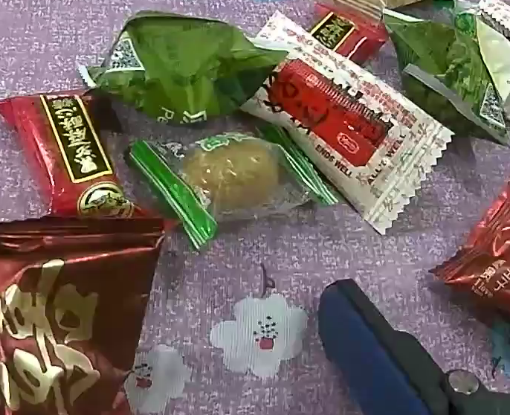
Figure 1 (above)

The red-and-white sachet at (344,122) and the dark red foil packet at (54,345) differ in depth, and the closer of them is the dark red foil packet.
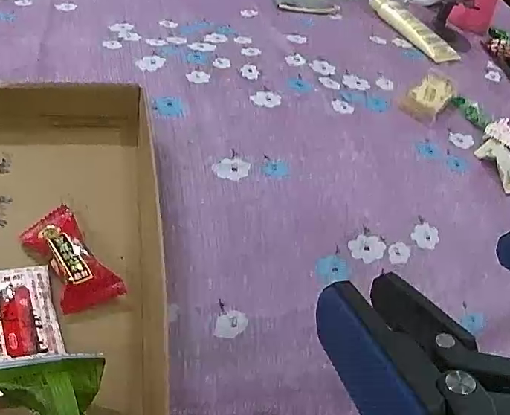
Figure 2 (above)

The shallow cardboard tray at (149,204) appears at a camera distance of 9.9 inches.
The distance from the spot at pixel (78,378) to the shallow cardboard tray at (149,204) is 4.3 inches.
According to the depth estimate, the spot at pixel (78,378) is 6.8 inches from the camera.
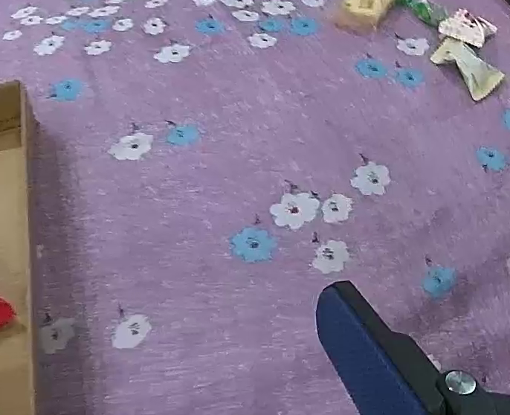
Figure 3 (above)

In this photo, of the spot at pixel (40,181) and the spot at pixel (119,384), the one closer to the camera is the spot at pixel (119,384).
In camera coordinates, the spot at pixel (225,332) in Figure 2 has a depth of 9.2 inches.
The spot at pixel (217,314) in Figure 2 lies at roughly 9.5 inches from the camera.
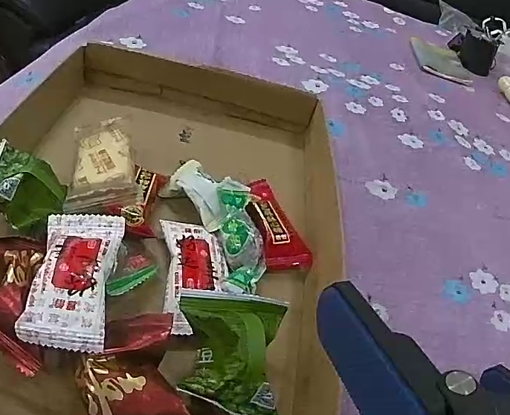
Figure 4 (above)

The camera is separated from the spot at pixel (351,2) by 27.8 inches.
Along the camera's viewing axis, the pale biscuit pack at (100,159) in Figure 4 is 10.2 inches out.
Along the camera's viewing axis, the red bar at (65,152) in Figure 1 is 4.2 inches out.
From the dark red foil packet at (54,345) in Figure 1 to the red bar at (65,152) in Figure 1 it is 2.0 inches.
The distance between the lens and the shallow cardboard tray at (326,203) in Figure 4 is 11.1 inches.
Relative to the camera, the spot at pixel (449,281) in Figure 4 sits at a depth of 11.5 inches.
